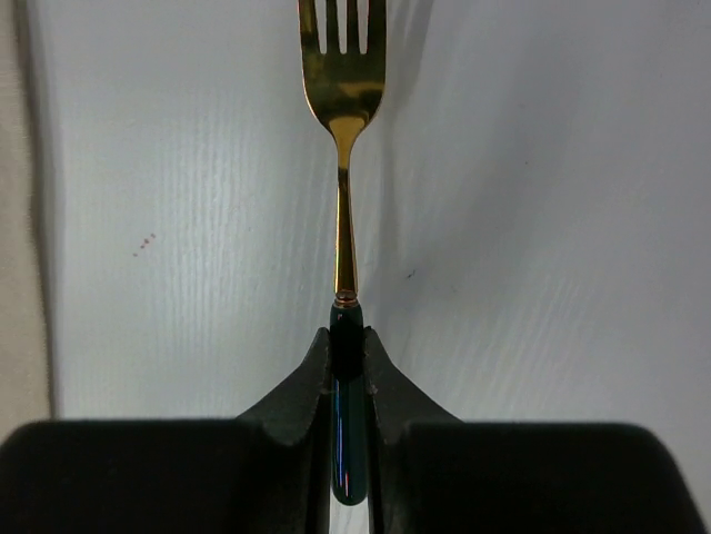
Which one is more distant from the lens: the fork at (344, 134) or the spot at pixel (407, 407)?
the fork at (344, 134)
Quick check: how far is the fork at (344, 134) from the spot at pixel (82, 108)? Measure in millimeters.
~100 mm
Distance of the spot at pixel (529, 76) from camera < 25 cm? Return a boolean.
true
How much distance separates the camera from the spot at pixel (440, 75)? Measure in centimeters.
~13.8 cm
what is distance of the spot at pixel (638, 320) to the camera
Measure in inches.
~6.3 in
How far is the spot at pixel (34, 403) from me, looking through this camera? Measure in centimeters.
~20.8 cm
